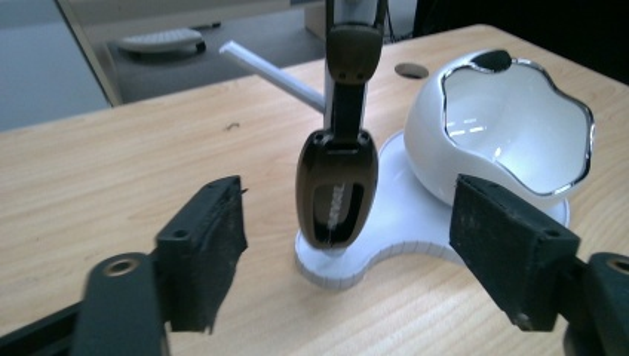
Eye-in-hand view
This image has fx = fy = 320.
1. hey which is further back, the spot at pixel (355, 141) or the spot at pixel (138, 149)
the spot at pixel (138, 149)
2. At what distance from the camera does the spot at pixel (155, 229) appear? No need to be exact.
about 26 cm
3. Depth check: which is nearer the camera, the spot at pixel (199, 202) or the spot at pixel (91, 73)?
the spot at pixel (199, 202)
4. Give me the range from the camera to the spot at pixel (521, 88). No need to be exact.
about 27 cm
5. What is the direct line distance between the spot at pixel (155, 229) and the spot at pixel (112, 67)? No need to be exact.
about 164 cm
6. How far back from the lens is the spot at pixel (112, 67)? No need to be exact.
about 155 cm
7. So how far is the spot at pixel (91, 73) from the spot at pixel (138, 149)? No need to be exact.
about 113 cm
